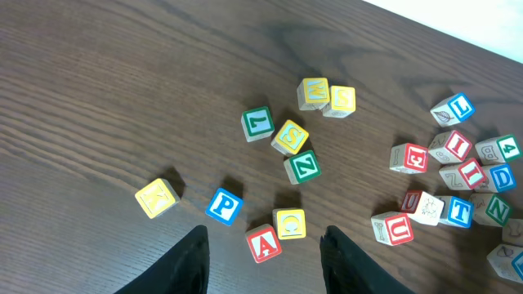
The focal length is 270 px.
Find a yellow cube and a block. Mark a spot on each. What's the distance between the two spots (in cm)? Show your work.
Yellow cube: at (291, 137), depth ≈ 29.8 cm
Block: at (454, 109), depth ≈ 33.3 cm
Offset across the image ≈ 21.4 cm
Depth offset = 33.3 - 29.8 = 3.5 cm
Total distance = √(offset across the image² + depth offset²) = √(21.4² + 3.5²) = 21.7 cm
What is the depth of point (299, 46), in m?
0.353
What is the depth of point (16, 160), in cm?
28.4
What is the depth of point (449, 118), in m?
0.342
